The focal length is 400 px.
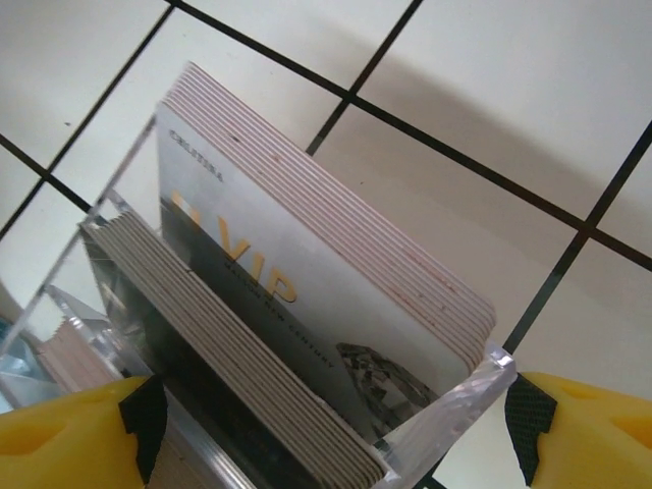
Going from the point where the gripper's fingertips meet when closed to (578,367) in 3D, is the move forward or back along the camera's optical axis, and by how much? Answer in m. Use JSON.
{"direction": "forward", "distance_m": 0.037}

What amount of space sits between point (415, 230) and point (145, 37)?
15.4 cm

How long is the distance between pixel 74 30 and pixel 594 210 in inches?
9.53

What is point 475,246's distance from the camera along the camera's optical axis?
0.14 metres

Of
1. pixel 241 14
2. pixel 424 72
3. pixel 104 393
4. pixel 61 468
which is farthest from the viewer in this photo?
pixel 241 14

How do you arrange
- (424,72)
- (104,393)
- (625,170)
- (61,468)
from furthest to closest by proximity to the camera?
(424,72)
(625,170)
(104,393)
(61,468)

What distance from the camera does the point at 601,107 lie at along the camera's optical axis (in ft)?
0.47

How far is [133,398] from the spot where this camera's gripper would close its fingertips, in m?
0.04

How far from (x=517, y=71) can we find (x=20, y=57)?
23.0 centimetres

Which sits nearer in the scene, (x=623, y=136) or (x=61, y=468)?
(x=61, y=468)

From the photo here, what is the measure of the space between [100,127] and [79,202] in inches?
1.39

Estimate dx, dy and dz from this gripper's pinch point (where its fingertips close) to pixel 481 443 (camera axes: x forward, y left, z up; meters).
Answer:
(0.038, -0.049, -0.029)

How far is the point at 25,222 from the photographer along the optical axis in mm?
180

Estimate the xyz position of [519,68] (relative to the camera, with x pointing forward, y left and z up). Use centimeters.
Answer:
(15.1, -7.3, 6.8)

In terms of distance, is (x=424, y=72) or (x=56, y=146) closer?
(x=424, y=72)

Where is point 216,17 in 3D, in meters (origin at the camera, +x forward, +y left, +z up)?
(0.181, 0.050, 0.105)

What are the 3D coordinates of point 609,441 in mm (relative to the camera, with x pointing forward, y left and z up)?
(61, -44, -30)

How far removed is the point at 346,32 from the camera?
0.549 feet

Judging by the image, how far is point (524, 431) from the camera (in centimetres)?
8.5

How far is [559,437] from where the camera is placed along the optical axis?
2.85 inches

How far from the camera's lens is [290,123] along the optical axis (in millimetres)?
165

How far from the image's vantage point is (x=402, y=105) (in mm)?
157

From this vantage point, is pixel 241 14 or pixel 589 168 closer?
pixel 589 168

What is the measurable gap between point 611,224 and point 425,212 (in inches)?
2.45

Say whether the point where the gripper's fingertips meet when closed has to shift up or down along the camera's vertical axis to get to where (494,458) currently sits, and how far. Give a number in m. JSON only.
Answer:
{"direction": "down", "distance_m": 0.034}

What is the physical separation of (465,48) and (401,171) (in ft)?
0.18

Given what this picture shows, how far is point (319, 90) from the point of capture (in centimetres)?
16.5
